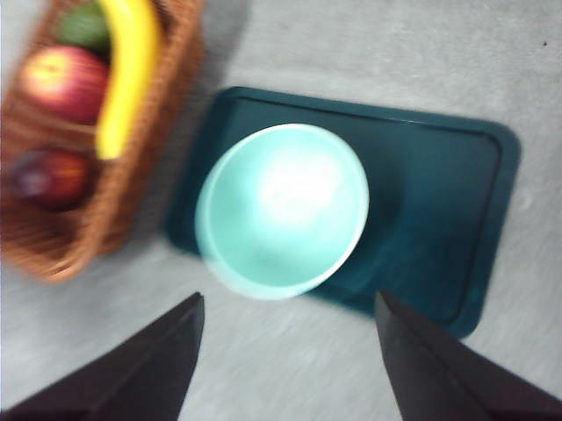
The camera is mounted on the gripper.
The horizontal and vertical correction to target the green fruit @ (84, 26) is 0.195 meters to the left and 0.098 meters up.
Between the plum @ (48, 174) and the bowl @ (281, 210), my fingertips are closest to the bowl.
The fingertips would come level with the green fruit @ (84, 26) after a forward move of 0.315 meters.
